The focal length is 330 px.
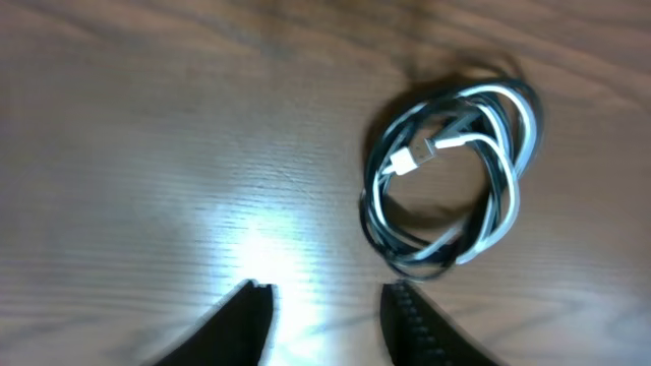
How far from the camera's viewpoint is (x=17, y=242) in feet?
0.660

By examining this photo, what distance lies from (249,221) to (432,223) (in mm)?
135

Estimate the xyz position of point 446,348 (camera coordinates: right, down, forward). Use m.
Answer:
(0.022, 0.030, 0.061)

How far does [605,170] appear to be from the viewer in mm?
265

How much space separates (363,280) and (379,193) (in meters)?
0.081

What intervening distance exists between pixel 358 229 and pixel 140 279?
0.154m

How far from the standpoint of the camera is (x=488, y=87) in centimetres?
19.4

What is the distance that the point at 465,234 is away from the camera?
240 mm

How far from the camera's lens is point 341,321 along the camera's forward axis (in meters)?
0.267

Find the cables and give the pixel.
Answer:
(378,203)

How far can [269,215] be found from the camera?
22.5 centimetres

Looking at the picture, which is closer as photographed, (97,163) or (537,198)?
(97,163)

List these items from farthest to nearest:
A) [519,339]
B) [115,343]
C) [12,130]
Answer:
[519,339], [115,343], [12,130]

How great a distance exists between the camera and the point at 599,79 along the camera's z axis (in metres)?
0.236

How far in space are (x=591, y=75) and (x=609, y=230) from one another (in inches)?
5.63

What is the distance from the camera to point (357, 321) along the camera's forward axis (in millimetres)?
270

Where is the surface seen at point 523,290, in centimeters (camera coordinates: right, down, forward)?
(17.5, 9.6, 29.3)
